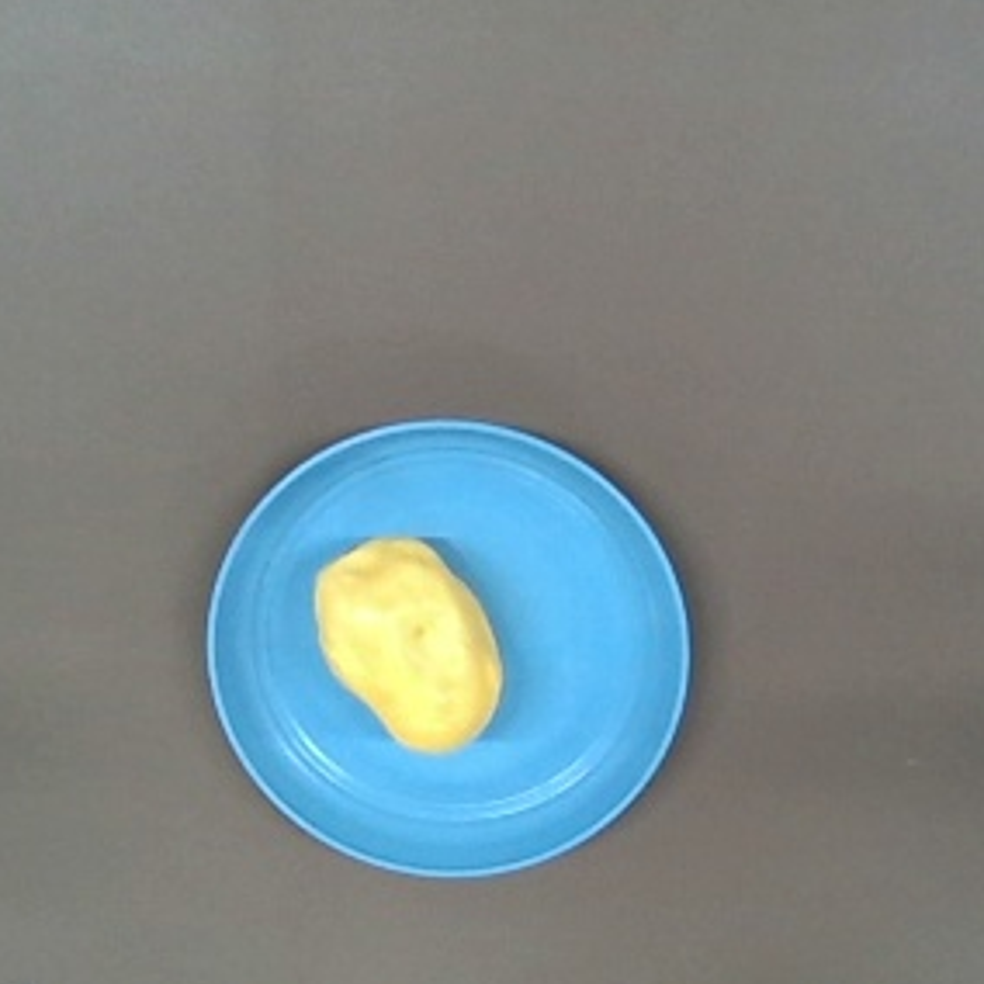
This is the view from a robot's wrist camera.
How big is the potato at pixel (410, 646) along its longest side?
3.5 in.
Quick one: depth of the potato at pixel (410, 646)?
20.2 in.
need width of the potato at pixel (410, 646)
2.4 in.
